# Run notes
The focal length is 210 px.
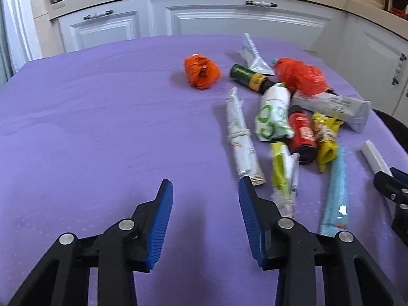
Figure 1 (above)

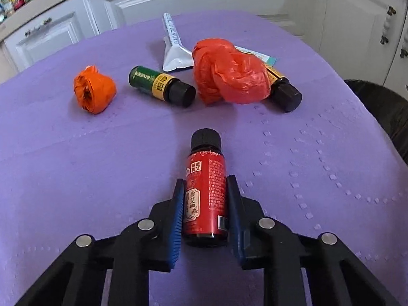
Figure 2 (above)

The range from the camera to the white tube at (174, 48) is 0.215 metres.
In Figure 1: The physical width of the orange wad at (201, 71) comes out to 0.042 metres.
